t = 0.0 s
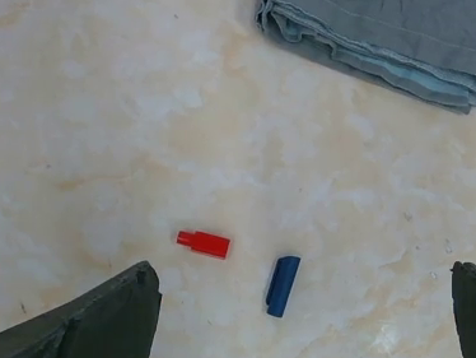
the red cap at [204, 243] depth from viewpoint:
32.8 centimeters.
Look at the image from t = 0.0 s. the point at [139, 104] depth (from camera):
36.5 centimeters.
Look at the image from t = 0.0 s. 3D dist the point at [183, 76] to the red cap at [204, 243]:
12.7 centimeters.
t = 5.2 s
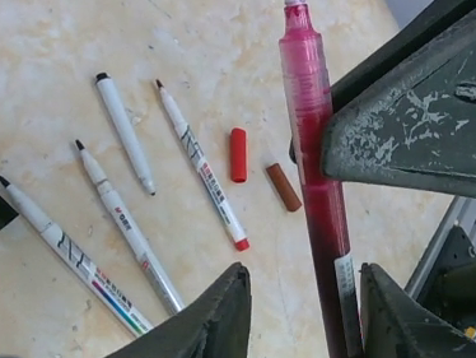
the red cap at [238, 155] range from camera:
38.8 centimeters.
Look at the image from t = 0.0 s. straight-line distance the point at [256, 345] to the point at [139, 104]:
18.6 centimeters.
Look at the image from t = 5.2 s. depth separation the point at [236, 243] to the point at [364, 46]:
22.3 centimeters.
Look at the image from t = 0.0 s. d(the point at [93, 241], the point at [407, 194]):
22.3 centimeters.
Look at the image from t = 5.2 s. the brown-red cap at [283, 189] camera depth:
40.7 centimeters.
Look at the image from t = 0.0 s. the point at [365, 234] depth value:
34.9 centimeters.
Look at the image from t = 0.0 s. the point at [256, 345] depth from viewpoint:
32.1 centimeters.
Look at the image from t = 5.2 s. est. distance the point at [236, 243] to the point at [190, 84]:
12.7 centimeters.
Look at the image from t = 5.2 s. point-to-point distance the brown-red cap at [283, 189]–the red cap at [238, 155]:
4.9 centimeters.
